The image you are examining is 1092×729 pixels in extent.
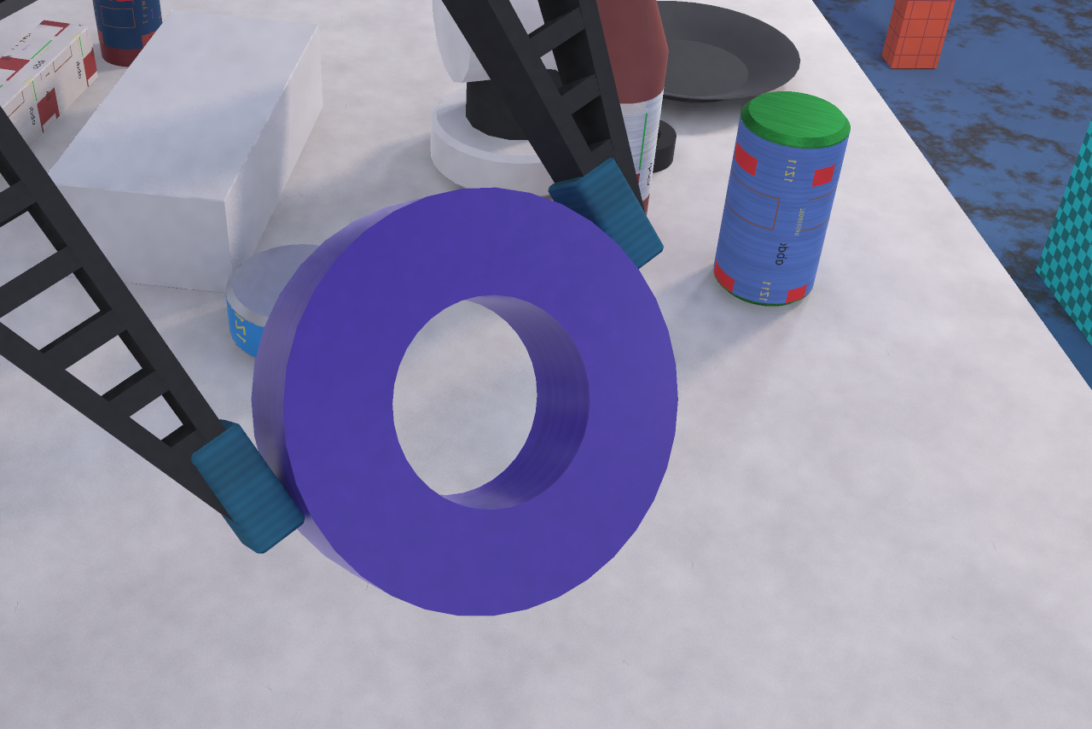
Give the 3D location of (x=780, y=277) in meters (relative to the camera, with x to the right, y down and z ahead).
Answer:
(0.147, -0.055, 0.811)

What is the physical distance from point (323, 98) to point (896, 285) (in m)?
0.459

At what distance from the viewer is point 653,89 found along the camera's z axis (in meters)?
0.791

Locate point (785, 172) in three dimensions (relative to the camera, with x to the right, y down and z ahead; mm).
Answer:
(142, -113, 765)

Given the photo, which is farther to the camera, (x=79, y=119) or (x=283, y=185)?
(x=79, y=119)

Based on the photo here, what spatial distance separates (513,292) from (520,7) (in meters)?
0.678

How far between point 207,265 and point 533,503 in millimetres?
635

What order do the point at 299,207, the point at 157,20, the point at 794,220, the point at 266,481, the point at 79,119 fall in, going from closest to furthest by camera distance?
the point at 266,481 → the point at 794,220 → the point at 299,207 → the point at 79,119 → the point at 157,20

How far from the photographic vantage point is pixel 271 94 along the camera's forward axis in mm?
866

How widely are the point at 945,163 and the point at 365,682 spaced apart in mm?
1990

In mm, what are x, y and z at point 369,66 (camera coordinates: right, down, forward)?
(-144, -243, 1056)

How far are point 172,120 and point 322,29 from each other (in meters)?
0.307

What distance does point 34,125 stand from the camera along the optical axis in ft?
3.034

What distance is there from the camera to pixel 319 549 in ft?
0.652

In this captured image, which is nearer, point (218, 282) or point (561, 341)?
point (561, 341)

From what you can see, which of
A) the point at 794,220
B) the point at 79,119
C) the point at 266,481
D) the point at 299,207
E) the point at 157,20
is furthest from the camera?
the point at 157,20

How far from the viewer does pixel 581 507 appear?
7.86 inches

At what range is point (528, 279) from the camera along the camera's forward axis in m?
0.195

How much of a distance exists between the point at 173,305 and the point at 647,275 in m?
0.301

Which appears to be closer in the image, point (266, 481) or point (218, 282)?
point (266, 481)

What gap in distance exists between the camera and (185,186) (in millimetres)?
770

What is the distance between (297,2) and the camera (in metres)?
1.144

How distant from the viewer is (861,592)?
0.645 meters
